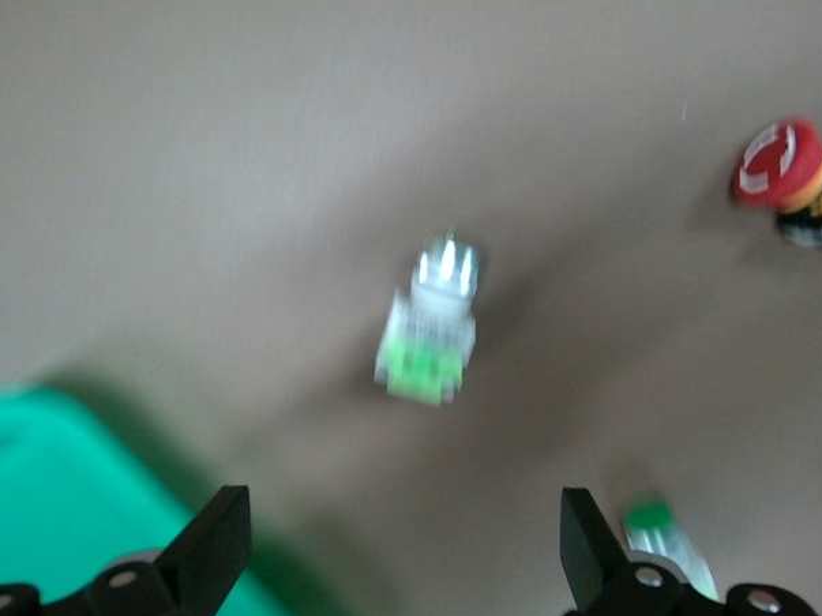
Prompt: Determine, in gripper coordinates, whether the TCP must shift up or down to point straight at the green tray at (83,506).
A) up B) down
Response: B) down

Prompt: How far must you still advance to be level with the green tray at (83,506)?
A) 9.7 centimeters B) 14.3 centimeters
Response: A) 9.7 centimeters

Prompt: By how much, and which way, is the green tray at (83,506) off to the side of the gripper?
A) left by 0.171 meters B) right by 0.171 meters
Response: A) left by 0.171 meters

